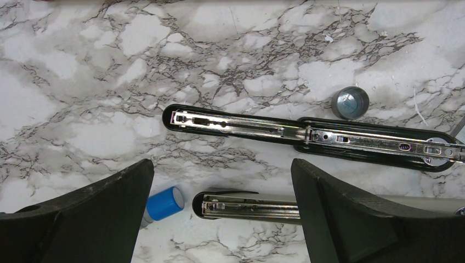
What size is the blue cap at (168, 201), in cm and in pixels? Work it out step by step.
True size ≈ 3.8 cm
Opposite edges: (147, 211), (182, 195)
Size in the image = √((182 − 147)² + (211 − 195)²) = 38 px
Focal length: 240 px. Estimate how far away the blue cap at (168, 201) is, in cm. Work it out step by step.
Depth = focal length × true size / size in the image = 240 × 3.8 / 38 = 24.0 cm
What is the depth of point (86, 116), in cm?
27.1
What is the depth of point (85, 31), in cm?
26.8
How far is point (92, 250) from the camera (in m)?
0.083
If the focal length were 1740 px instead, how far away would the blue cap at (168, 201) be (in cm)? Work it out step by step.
Depth = focal length × true size / size in the image = 1740 × 3.8 / 38 = 174.0 cm
